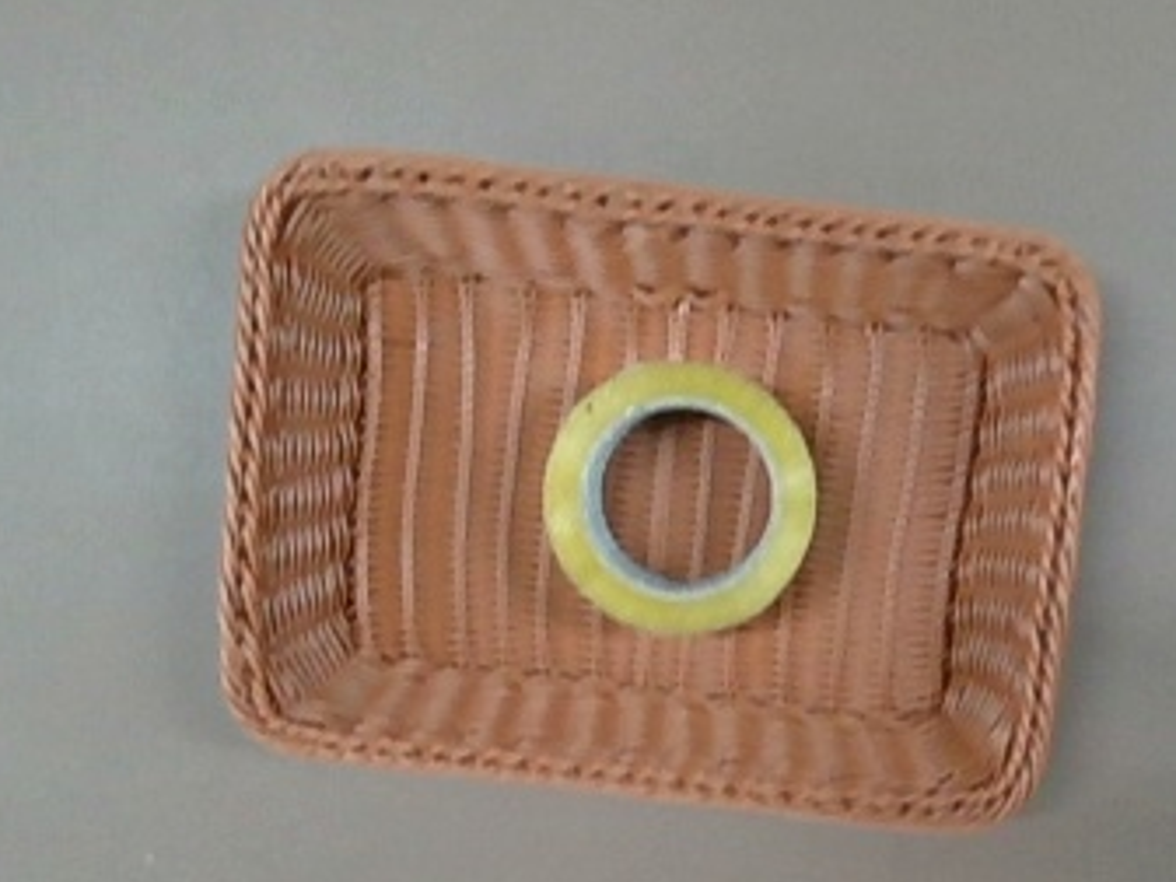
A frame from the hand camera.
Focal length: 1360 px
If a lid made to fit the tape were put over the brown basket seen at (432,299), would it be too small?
yes
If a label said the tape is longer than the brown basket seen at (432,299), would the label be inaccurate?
yes
